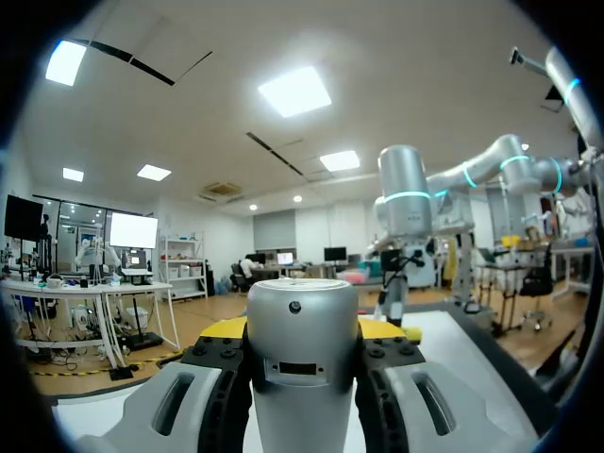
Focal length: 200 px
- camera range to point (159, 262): 3734 millimetres
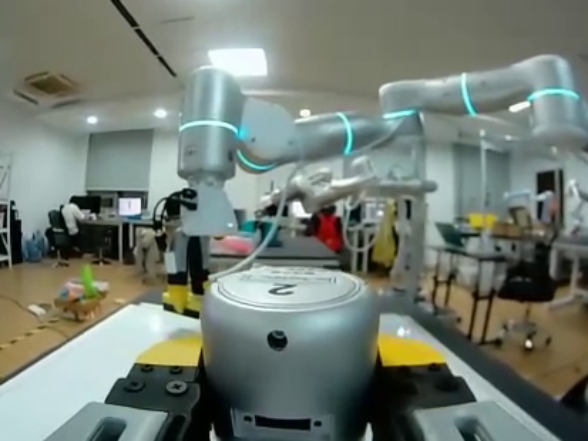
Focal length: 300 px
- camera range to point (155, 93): 3673 millimetres
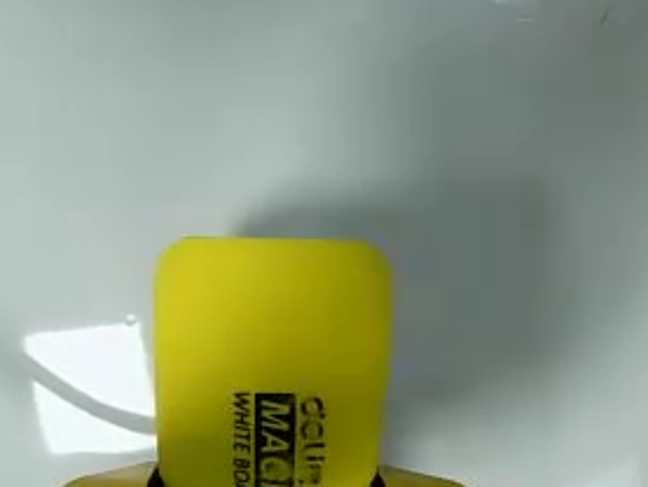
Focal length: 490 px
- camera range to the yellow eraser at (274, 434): 91 millimetres
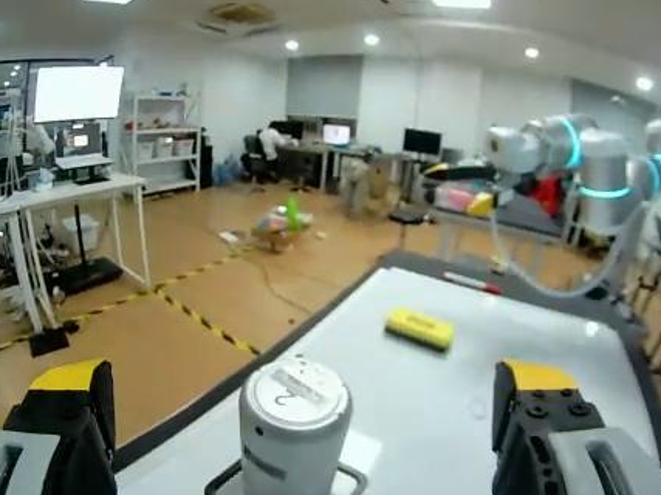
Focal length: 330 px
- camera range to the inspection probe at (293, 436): 108 millimetres
